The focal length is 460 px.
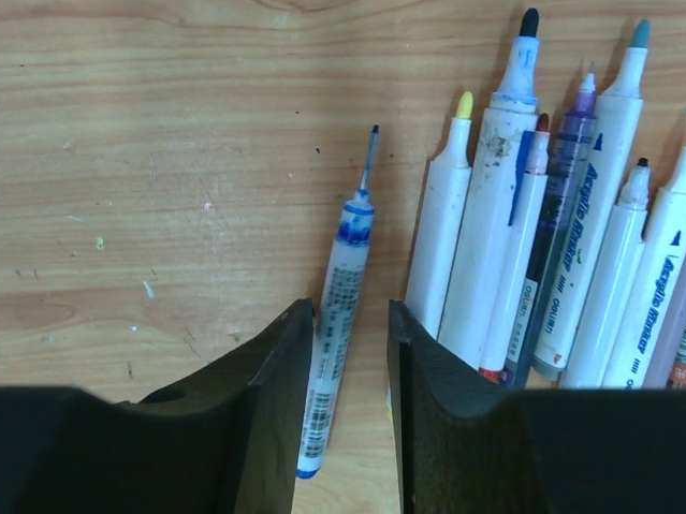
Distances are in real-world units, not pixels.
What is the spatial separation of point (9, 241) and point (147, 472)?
0.138m

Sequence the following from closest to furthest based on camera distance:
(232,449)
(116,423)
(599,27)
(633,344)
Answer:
(116,423) < (232,449) < (599,27) < (633,344)

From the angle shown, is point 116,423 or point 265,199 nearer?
point 116,423

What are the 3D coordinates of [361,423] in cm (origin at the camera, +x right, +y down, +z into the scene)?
(0.7, 6.2, 17.2)

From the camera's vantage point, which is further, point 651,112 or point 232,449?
point 651,112

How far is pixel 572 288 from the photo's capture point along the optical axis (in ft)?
0.462

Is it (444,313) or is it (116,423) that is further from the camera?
(444,313)

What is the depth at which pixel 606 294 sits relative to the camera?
13.8 cm

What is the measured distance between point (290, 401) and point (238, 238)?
6.4 cm

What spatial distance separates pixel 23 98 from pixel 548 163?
6.10 inches

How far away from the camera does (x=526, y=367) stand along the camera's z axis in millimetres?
155

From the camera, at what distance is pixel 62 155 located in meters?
0.141

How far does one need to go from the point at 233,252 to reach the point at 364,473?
0.330 feet

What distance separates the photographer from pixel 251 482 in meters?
0.072

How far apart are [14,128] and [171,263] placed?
58mm

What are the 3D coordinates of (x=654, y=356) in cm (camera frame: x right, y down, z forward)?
(10.5, 3.4, 15.0)

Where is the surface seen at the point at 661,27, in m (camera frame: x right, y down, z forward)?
(0.091, -0.066, 0.125)

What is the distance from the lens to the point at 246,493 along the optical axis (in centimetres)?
6.9

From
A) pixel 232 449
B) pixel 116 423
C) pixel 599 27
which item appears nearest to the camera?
pixel 116 423

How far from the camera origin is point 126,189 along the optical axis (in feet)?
0.474

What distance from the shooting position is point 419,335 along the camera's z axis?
110 mm

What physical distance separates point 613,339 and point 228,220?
0.130 meters

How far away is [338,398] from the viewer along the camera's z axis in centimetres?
16.8
